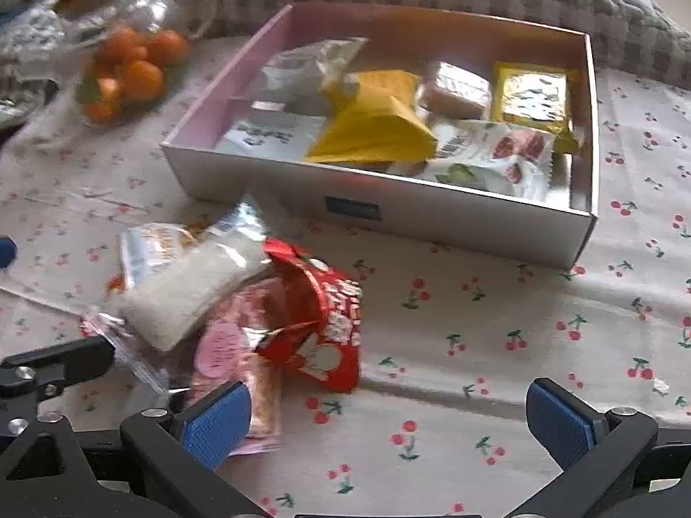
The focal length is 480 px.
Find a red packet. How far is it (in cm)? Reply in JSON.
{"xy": [318, 344], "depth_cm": 20.3}
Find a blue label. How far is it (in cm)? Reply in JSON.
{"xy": [368, 211], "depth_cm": 25.7}
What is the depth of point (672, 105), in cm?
32.7
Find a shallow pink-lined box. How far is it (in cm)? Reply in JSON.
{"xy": [550, 231], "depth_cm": 22.9}
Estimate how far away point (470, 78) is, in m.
0.312
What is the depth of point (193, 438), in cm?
9.4
